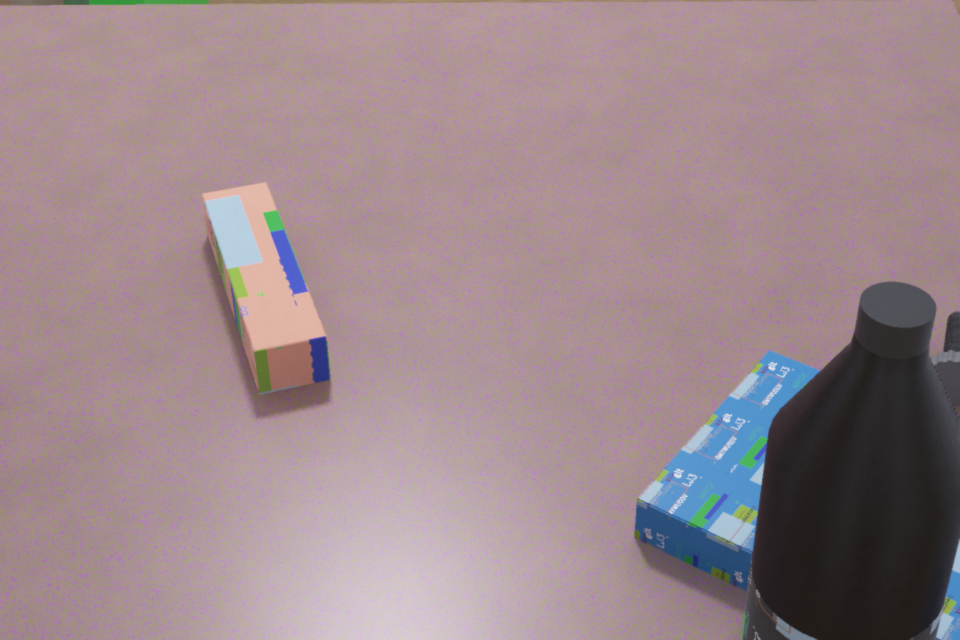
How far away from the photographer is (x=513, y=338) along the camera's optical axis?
44.52 inches

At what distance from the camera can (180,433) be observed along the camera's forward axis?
1.058 m

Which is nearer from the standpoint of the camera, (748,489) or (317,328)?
(748,489)

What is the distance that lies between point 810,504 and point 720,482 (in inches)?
11.59

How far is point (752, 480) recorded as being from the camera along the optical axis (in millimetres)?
971

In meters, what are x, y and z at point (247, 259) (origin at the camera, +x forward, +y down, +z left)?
(1.142, -0.042, 0.163)

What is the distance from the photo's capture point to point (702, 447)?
3.262 ft

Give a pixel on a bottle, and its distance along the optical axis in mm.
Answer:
(861,489), 665 mm

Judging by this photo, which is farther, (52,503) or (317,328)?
(317,328)

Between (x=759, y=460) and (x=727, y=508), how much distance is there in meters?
0.047

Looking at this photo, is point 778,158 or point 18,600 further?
point 778,158

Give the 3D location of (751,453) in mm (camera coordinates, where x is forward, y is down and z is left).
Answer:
(989, 81, -165)

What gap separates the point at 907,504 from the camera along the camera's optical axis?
66.4 centimetres

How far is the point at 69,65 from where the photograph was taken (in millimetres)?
1437

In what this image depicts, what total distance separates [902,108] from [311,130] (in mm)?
493

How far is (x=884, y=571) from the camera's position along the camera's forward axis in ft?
2.241

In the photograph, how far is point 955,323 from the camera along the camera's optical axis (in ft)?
3.598

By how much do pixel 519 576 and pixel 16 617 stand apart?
0.953 feet
